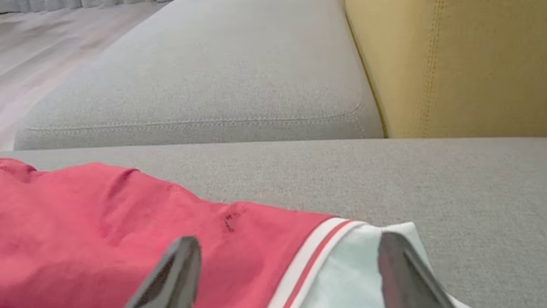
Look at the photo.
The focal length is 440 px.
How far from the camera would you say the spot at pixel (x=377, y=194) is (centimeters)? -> ~34.6 centimeters
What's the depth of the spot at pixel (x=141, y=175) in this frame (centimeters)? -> ~30.6 centimeters
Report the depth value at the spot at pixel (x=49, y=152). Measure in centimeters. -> ~48.9 centimeters
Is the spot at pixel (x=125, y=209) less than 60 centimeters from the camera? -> yes
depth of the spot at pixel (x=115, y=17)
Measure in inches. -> ~131.4 inches
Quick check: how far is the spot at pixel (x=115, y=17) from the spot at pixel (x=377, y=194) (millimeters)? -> ~3385 millimeters
